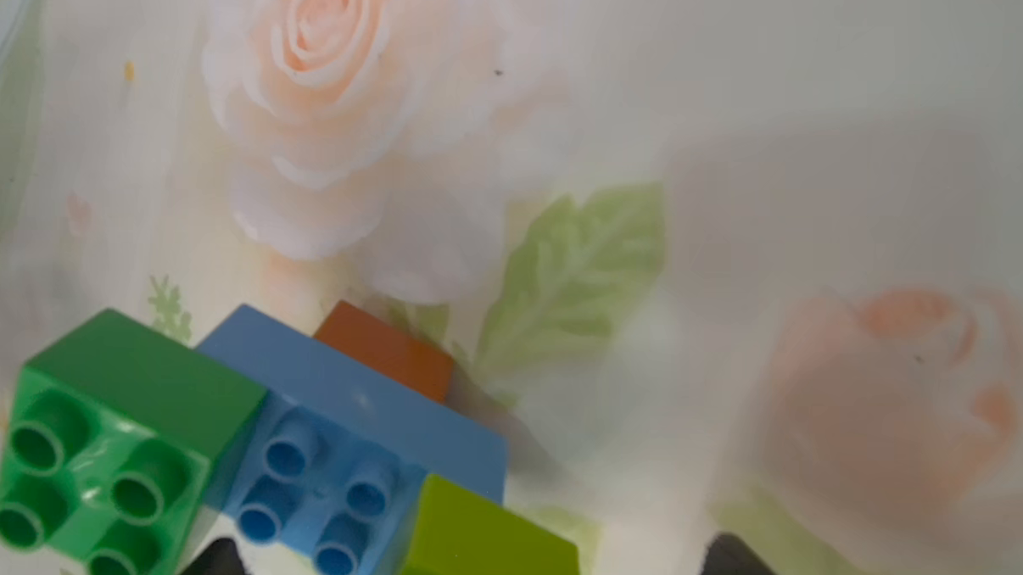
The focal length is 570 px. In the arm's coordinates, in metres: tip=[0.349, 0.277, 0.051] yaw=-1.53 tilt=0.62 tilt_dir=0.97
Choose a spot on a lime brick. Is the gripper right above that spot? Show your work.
Lime brick: at (485, 572)
Spot straight below the gripper: (475, 558)
Error right in the image ≈ 0.005 m
Error up in the image ≈ 0.003 m
Image right, in the arm's axes = (cos(yaw), sin(yaw)) = (cos(-1.53), sin(-1.53)) = (0.041, -0.999)
Image up, in the arm's axes = (-sin(yaw), cos(yaw)) = (0.999, 0.041)
Move = error right * image right + error up * image up = 0.005 * (0.041, -0.999) + 0.003 * (0.999, 0.041) = (0.003, -0.005) m
Goal = tip + move = (0.349, 0.277) + (0.003, -0.005) = (0.352, 0.272) m
Distance to move = sqrt(0.003^2 + (-0.005)^2) = 0.006 m
Lined up (within 0.02 m)? 0.006 < 0.02, so yes
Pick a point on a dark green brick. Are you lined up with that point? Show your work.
Dark green brick: at (113, 404)
Spot straight below the gripper: (475, 558)
Error right in the image ≈ -0.049 m
Error up in the image ≈ 0.025 m
Image right, in the arm's axes = (cos(yaw), sin(yaw)) = (cos(-1.53), sin(-1.53)) = (0.041, -0.999)
Image up, in the arm's axes = (-sin(yaw), cos(yaw)) = (0.999, 0.041)
Move = error right * image right + error up * image up = -0.049 * (0.041, -0.999) + 0.025 * (0.999, 0.041) = (0.023, 0.050) m
Goal = tip + move = (0.349, 0.277) + (0.023, 0.050) = (0.372, 0.327) m
Distance to move = sqrt(0.023^2 + 0.050^2) = 0.055 m
Lined up (within 0.02 m)? 0.055 >= 0.02, so no
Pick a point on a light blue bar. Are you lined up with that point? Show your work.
Light blue bar: at (344, 404)
Spot straight below the gripper: (475, 558)
Error right in the image ≈ -0.030 m
Error up in the image ≈ 0.017 m
Image right, in the arm's axes = (cos(yaw), sin(yaw)) = (cos(-1.53), sin(-1.53)) = (0.041, -0.999)
Image up, in the arm's axes = (-sin(yaw), cos(yaw)) = (0.999, 0.041)
Move = error right * image right + error up * image up = -0.030 * (0.041, -0.999) + 0.017 * (0.999, 0.041) = (0.016, 0.031) m
Goal = tip + move = (0.349, 0.277) + (0.016, 0.031) = (0.365, 0.308) m
Distance to move = sqrt(0.016^2 + 0.031^2) = 0.035 m
Lined up (within 0.02 m)? 0.035 >= 0.02, so no
